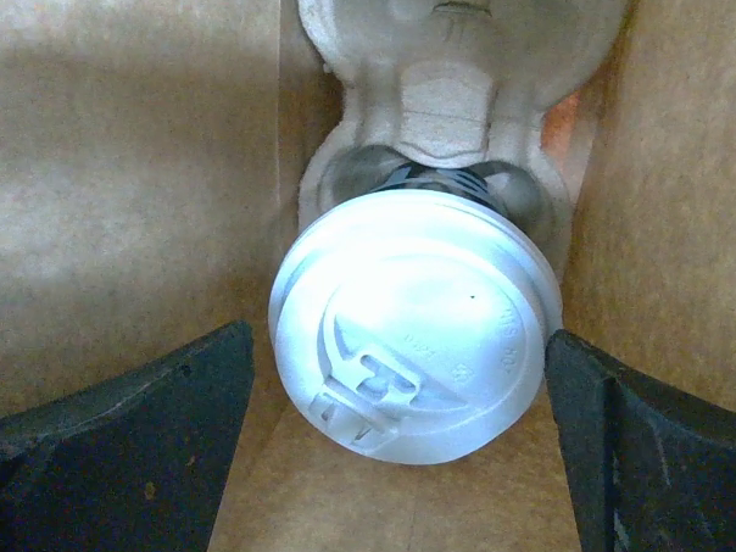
Comparing how far the pulp carrier located at column 455, row 93 and point column 636, row 395 are from the camera, the nearer is point column 636, row 395.
The segment joining the pulp carrier located at column 455, row 93 and point column 501, row 20 has a length of 3.0cm.
Measured from the camera, point column 440, row 375 is 14.2cm away.
The distance between the lens and point column 436, row 102 is 18.9cm.
